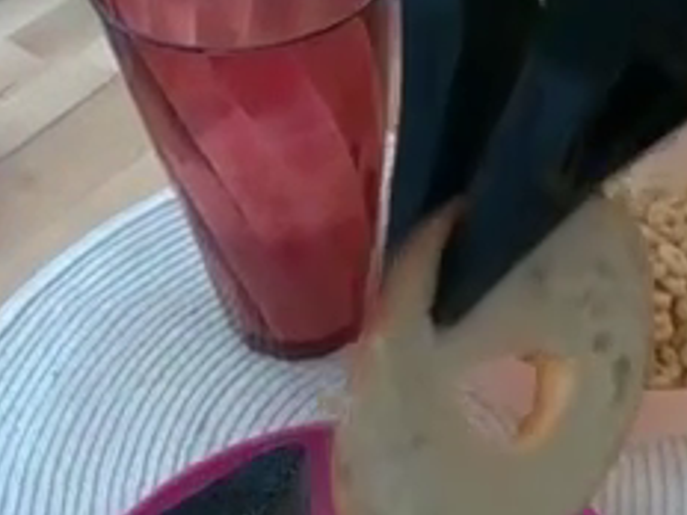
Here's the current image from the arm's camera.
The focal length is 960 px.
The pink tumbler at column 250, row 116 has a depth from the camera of 281mm.
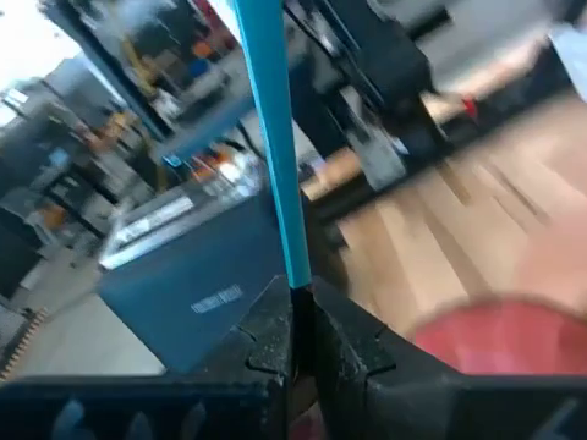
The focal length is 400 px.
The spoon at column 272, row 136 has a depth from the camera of 75mm.
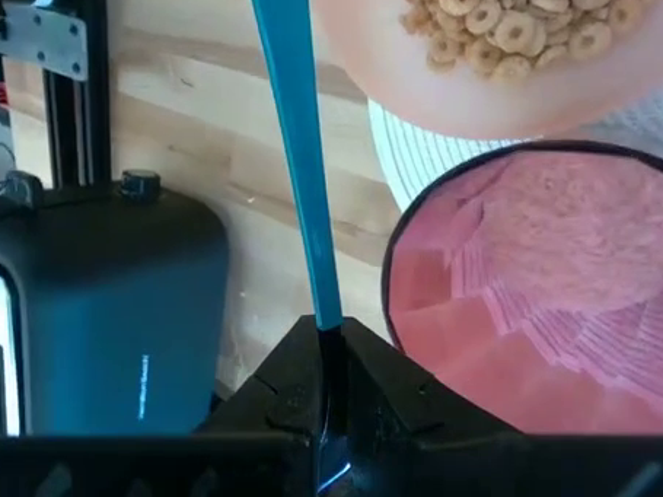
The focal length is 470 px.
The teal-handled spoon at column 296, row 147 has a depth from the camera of 78mm.
